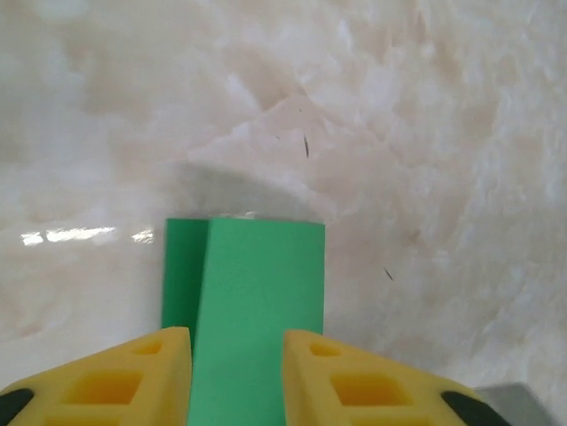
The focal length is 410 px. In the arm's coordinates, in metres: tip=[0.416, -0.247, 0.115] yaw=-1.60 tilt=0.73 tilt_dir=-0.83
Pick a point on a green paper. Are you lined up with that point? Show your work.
Green paper: at (186, 233)
Where the gripper would land if lowered vertically: (111, 281)
Error right in the picture ~ 0.033 m
Error up in the picture ~ 0.020 m
Picture right, in the arm's axes = (cos(yaw), sin(yaw)) = (cos(-1.60), sin(-1.60)) = (-0.029, -1.000)
Picture up, in the arm's axes = (-sin(yaw), cos(yaw)) = (1.000, -0.029)
Move = error right * picture right + error up * picture up = 0.033 * (-0.029, -1.000) + 0.020 * (1.000, -0.029) = (0.019, -0.034) m
New position = tip + move = (0.416, -0.247) + (0.019, -0.034) = (0.435, -0.281) m
Distance to move = sqrt(0.019**2 + (-0.034)**2) = 0.039 m
Lined up (within 0.02 m)? 0.039 >= 0.02, so no
